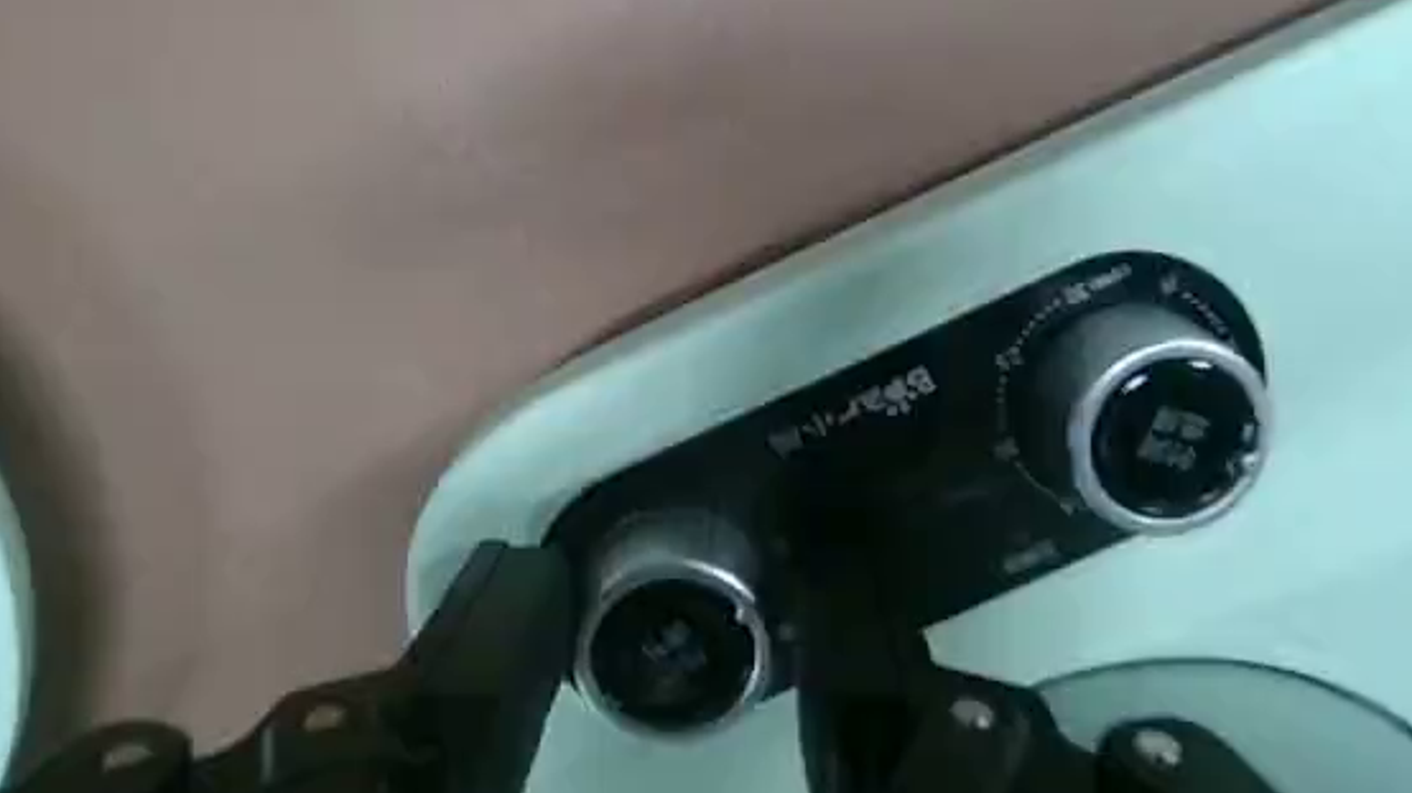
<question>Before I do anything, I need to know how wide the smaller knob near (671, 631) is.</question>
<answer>2.7 cm.</answer>
